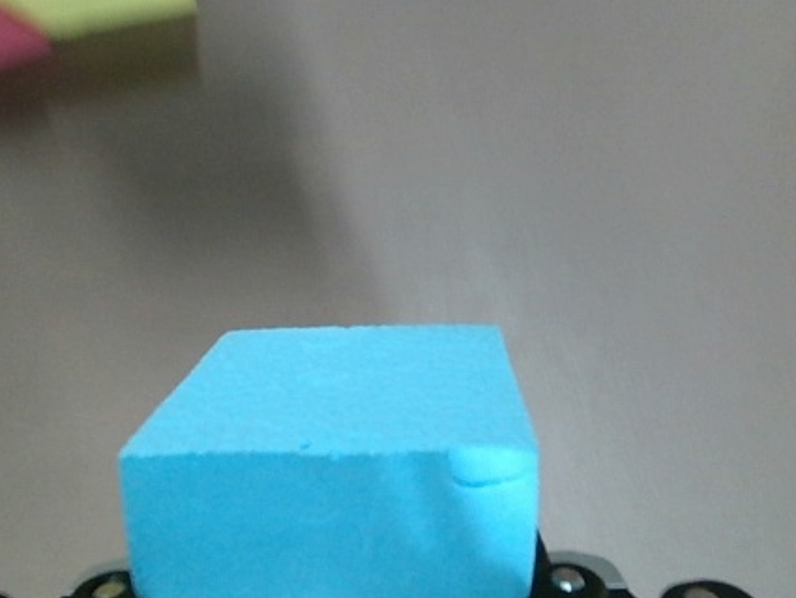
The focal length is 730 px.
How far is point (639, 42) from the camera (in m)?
0.322
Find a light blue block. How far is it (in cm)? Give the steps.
Position in the image: (332, 484)
Endpoints: (124, 508), (536, 508)
Apparent size = 536 − 124 = 412 px
Physical size ≈ 5.8 cm
Distance from the camera = focal length × physical size ÷ apparent size = 730 × 5.8 ÷ 412 = 10.3 cm
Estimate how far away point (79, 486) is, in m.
0.310
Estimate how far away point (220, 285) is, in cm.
31.1
